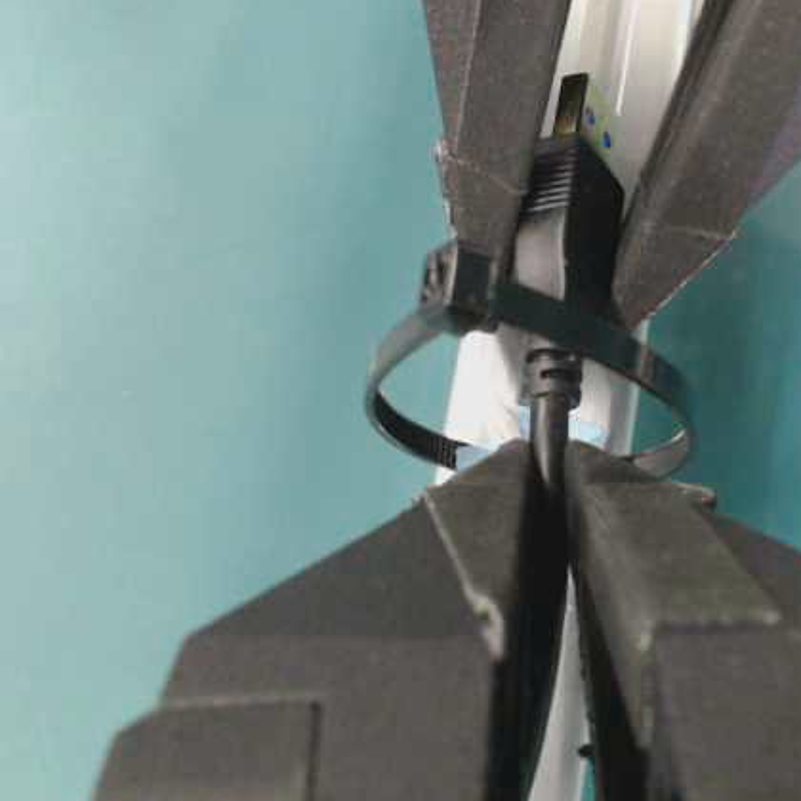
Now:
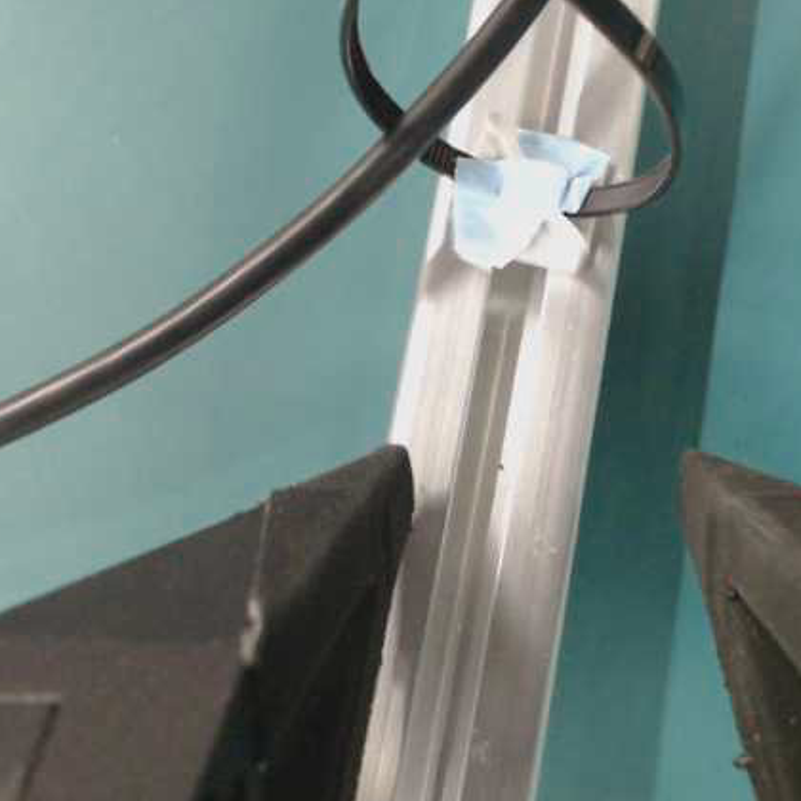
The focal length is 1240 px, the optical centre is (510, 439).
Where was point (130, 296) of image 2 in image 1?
[132, 554]
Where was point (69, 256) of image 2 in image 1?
[72, 513]
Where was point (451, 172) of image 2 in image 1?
[450, 456]
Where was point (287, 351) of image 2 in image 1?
hidden
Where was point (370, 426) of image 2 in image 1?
hidden
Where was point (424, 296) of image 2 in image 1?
hidden
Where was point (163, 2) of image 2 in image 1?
[169, 255]
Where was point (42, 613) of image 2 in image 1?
on the gripper
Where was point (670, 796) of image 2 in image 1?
out of view
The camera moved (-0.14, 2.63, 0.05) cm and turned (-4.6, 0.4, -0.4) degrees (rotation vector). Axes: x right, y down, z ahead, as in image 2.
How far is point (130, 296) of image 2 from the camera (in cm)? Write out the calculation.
In image 1: (132, 554)
Lens distortion: small
Corrected for the turn = (132, 554) rotated by (4.6, -0.4, 0.4) degrees = (124, 452)
Parallax in y = 452 - 296 = 156 px
Pixels from centre = 452 - 439 = 13 px
Depth = (focal length × move down - pixels from centre × move ahead) / parallax = (1240 × 2.63 - 13 × 0.05) / 156 = (3261.2 - 0.65) / 156 = 3260.55 / 156 = 20.9 cm
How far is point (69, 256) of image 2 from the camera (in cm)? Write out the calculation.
In image 1: (72, 513)
Lens distortion: small
Corrected for the turn = (72, 513) rotated by (4.6, -0.4, 0.4) degrees = (63, 410)
Parallax in y = 410 - 256 = 154 px
Pixels from centre = 410 - 439 = -29 px
Depth = (focal length × move down - pixels from centre × move ahead) / parallax = (1240 × 2.63 - (-29) × 0.05) / 154 = (3261.2 - (-1.45)) / 154 = 3262.65 / 154 = 21.2 cm
